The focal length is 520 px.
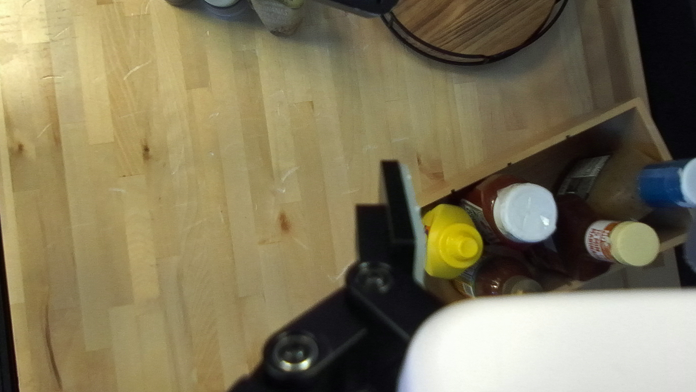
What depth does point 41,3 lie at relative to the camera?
57.4 centimetres

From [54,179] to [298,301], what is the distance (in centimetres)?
30.2

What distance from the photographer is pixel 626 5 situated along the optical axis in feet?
2.10

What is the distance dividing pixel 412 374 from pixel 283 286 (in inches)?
20.53

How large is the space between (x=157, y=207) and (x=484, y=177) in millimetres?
355

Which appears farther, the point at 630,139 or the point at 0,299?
the point at 0,299

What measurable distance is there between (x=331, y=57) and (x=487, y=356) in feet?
1.82

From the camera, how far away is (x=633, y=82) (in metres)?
0.64

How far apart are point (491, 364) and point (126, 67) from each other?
0.59m

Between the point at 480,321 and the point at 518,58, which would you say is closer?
the point at 480,321

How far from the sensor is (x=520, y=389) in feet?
0.25

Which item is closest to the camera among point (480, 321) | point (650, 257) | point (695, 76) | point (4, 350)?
point (480, 321)

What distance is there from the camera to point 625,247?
42.7 cm

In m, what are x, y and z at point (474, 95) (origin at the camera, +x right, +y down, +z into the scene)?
(0.151, -0.121, 0.620)

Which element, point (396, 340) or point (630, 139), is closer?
point (396, 340)

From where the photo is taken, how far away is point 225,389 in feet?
1.93

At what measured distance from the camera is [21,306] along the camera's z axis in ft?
1.86

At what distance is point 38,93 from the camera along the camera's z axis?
57.2 centimetres

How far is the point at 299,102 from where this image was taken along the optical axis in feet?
1.97

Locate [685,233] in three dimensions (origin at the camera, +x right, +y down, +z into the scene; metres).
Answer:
(0.324, 0.035, 0.508)

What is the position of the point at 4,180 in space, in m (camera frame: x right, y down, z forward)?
(-0.376, -0.017, 0.567)

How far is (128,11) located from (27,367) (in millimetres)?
406

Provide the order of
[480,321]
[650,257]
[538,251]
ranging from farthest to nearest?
[538,251] → [650,257] → [480,321]
